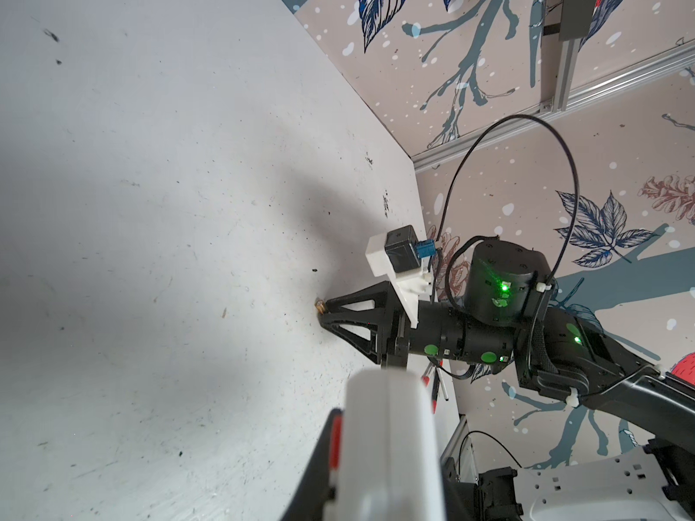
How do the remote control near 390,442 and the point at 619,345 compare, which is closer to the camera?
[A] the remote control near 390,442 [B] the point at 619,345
A
